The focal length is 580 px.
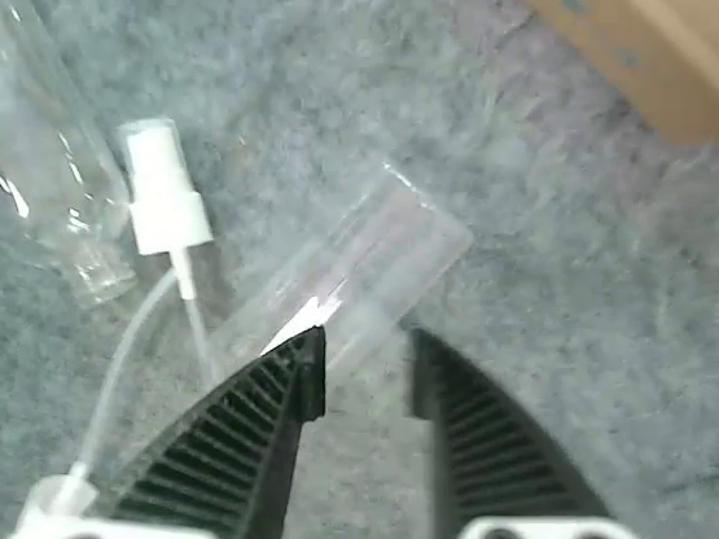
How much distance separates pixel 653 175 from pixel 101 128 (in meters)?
0.195

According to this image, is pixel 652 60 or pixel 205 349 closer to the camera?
pixel 652 60

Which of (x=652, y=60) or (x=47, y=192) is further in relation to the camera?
(x=47, y=192)

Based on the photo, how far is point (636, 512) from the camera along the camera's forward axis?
225 millimetres

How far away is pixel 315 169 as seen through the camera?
205 millimetres

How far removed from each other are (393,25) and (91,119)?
0.354ft

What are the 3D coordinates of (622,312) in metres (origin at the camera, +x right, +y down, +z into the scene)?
(0.098, 0.016, 0.214)

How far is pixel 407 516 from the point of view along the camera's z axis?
0.734 ft

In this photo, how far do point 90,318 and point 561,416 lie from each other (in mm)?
176

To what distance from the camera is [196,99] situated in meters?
0.202

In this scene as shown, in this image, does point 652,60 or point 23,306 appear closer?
point 652,60

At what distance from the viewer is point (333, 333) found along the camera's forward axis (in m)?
0.214

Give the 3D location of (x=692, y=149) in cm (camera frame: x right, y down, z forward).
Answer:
(12.0, -4.3, 20.6)

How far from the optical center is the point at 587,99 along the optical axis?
0.665 feet

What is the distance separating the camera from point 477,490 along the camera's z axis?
94mm

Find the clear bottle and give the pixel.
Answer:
(369, 259)

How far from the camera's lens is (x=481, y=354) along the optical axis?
0.216 metres

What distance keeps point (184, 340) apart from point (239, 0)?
0.119m
